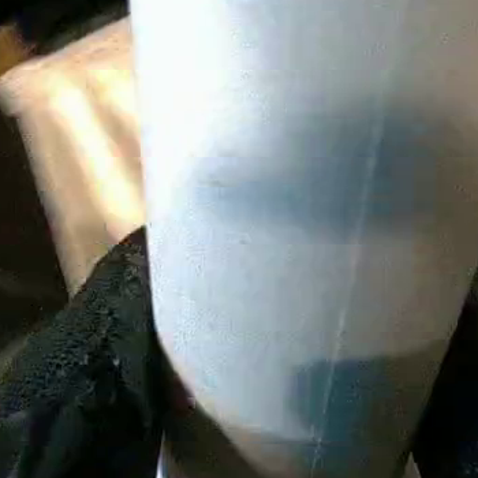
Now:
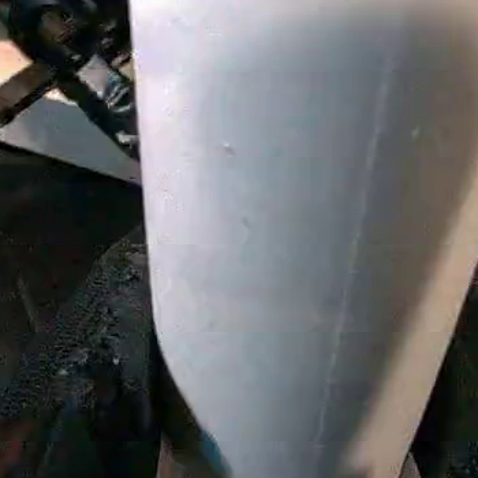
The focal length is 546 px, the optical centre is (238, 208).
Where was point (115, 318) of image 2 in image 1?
on the gripper
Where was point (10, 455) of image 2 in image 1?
on the gripper
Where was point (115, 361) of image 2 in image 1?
on the gripper
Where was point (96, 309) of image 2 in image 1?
on the gripper
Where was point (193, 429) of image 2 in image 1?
on the gripper
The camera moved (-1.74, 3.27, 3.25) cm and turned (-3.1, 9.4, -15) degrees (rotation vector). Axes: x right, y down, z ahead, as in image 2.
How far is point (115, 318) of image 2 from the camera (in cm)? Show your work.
Same point in image 1: it moves with the camera, so can't triangulate
Depth ≈ 7.0 cm
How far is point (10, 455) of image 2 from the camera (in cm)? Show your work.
Same point in image 1: it moves with the camera, so can't triangulate
Depth ≈ 5.3 cm
